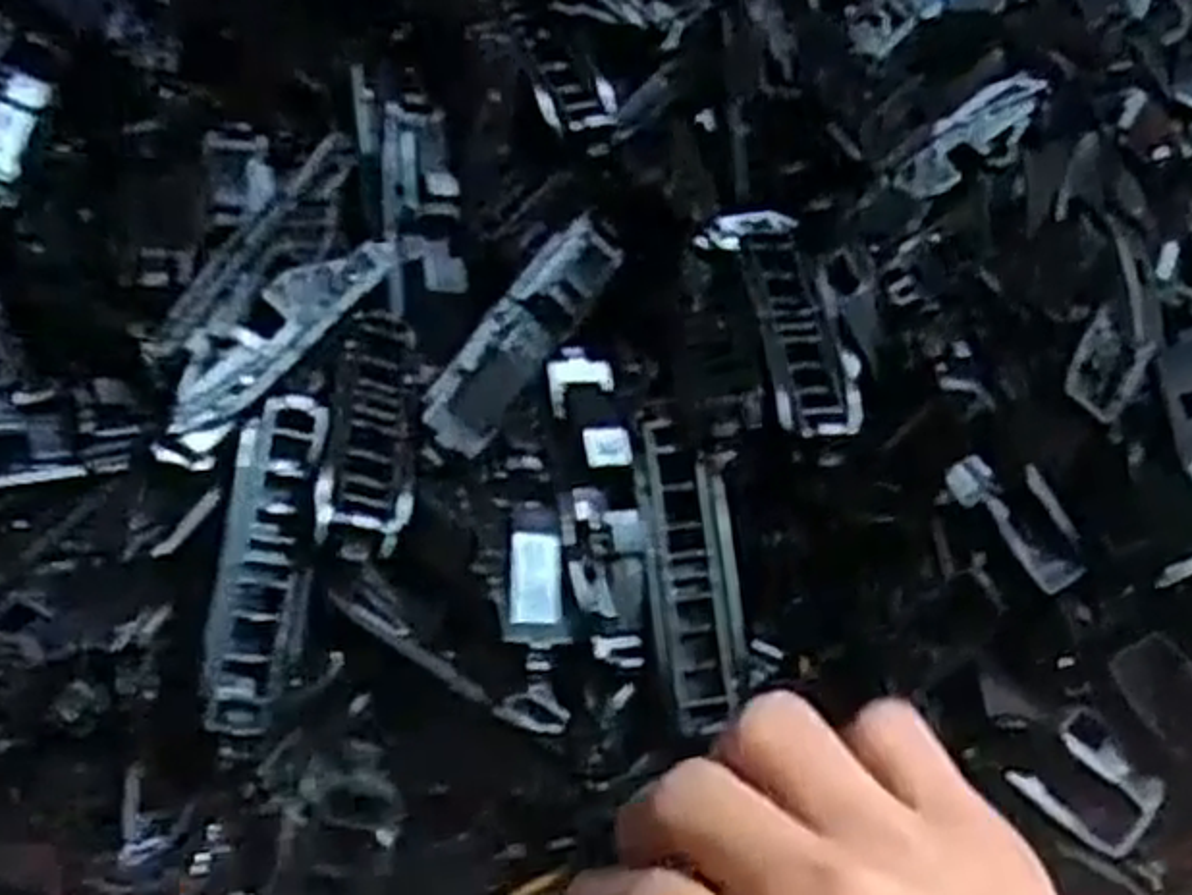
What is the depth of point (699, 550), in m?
0.308
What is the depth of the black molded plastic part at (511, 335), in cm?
32.4
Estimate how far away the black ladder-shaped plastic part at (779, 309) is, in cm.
34.1
